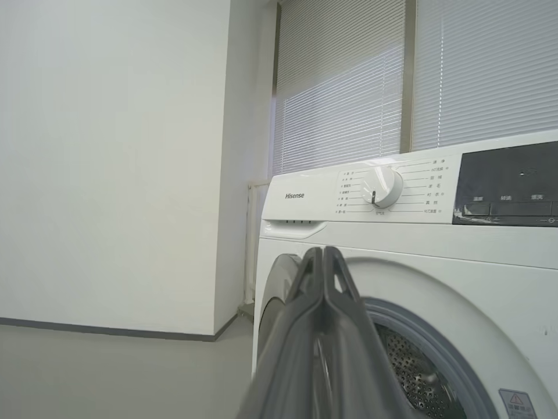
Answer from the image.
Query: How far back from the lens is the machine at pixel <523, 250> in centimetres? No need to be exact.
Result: 22
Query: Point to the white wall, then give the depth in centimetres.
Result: <87, 163>, 146 cm
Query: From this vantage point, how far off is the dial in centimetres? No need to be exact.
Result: 31
